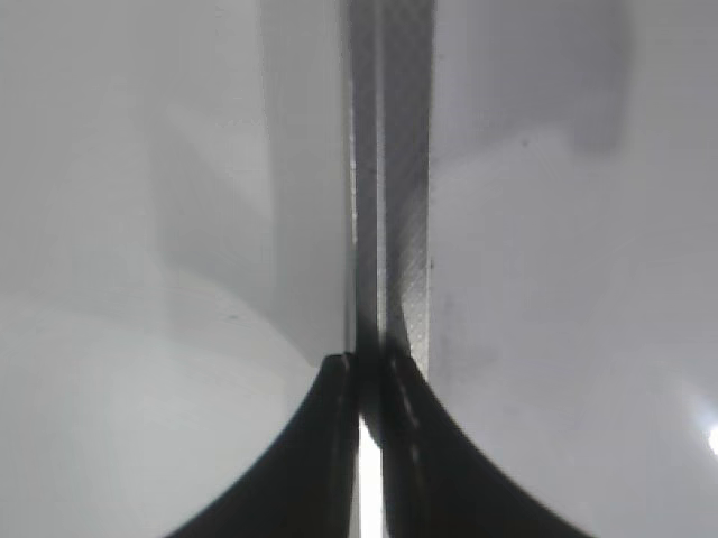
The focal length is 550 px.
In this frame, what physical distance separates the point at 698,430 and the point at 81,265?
0.534 feet

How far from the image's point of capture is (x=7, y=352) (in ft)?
0.445

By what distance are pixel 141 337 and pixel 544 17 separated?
118 millimetres

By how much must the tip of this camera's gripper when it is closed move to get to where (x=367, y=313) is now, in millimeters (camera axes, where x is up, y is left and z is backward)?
(20, 1, -15)

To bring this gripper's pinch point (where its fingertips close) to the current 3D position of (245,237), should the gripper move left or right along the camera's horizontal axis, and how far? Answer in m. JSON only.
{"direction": "left", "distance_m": 0.030}

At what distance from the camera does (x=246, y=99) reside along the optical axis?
123mm

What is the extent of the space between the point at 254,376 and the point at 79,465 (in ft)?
0.171

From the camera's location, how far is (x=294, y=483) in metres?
0.072

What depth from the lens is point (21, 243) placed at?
12.9cm

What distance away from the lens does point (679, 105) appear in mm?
127

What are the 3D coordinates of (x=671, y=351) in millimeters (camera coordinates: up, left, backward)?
(-26, -79, -142)

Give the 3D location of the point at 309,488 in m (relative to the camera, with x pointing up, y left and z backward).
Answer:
(-0.031, 0.006, -0.072)

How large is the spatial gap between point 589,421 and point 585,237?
0.051 meters

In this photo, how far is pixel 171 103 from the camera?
122mm

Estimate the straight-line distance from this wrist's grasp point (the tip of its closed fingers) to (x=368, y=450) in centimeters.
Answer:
2.2

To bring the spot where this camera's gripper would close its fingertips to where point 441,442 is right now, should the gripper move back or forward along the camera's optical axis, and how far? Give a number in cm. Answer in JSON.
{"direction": "back", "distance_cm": 3.7}

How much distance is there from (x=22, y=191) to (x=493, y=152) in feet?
0.349

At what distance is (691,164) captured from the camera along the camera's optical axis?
0.131 m

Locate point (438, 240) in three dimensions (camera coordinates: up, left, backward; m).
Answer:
(0.002, -0.019, -0.131)

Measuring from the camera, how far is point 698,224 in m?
0.135

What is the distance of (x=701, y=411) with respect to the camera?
5.79 inches

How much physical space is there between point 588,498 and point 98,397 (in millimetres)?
133
